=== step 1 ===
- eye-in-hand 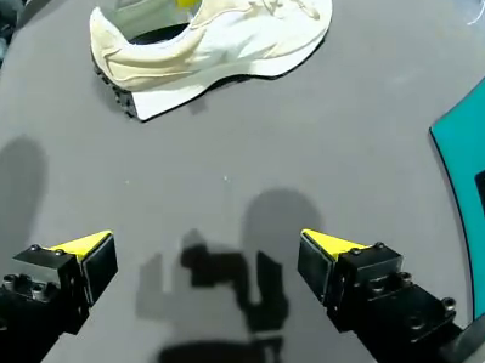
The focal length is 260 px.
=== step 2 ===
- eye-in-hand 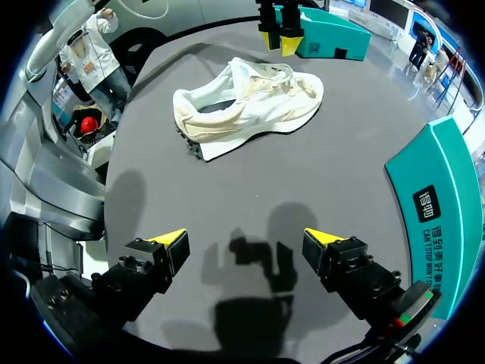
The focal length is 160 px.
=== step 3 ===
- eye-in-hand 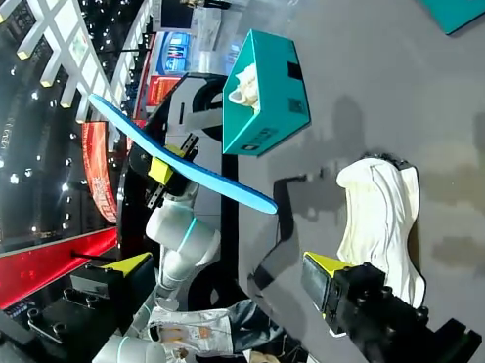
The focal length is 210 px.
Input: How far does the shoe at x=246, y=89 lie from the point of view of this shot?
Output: The camera sees the shoe at x=246, y=89 at a depth of 65.6 centimetres.
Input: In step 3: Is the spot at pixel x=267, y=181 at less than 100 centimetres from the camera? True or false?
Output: true
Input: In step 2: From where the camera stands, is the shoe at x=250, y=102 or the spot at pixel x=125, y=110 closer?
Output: Of the shoe at x=250, y=102 and the spot at pixel x=125, y=110, the camera is closer to the shoe at x=250, y=102.
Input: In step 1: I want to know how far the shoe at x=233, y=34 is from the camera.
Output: The image puts the shoe at x=233, y=34 at a depth of 20.7 centimetres.
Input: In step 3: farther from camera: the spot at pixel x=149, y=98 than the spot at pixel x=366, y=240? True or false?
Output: true
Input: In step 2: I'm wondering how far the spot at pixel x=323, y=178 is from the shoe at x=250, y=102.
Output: The real-world distance between the shoe at x=250, y=102 and the spot at pixel x=323, y=178 is approximately 16.5 centimetres.
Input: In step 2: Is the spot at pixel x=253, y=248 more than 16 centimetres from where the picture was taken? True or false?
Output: true
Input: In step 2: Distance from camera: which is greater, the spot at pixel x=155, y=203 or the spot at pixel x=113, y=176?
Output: As for the spot at pixel x=155, y=203 and the spot at pixel x=113, y=176, the farther away is the spot at pixel x=113, y=176.
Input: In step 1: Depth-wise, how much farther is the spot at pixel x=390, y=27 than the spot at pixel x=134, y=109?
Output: Behind the spot at pixel x=134, y=109, at a greater camera distance, sits the spot at pixel x=390, y=27, by 5.0 centimetres.
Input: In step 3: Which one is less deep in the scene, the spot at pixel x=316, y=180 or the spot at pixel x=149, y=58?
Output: Comparing the spot at pixel x=316, y=180 and the spot at pixel x=149, y=58, the smaller distance from the camera belongs to the spot at pixel x=316, y=180.
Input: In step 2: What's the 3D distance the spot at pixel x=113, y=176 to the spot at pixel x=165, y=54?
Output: The spot at pixel x=113, y=176 and the spot at pixel x=165, y=54 are 63.5 centimetres apart.
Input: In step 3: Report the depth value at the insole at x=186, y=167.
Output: The insole at x=186, y=167 appears at a camera distance of 21.0 centimetres.
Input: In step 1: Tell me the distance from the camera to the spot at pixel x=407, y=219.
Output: The depth at the spot at pixel x=407, y=219 is 23.7 centimetres.
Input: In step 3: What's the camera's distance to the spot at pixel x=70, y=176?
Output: The spot at pixel x=70, y=176 appears at a camera distance of 463.7 centimetres.
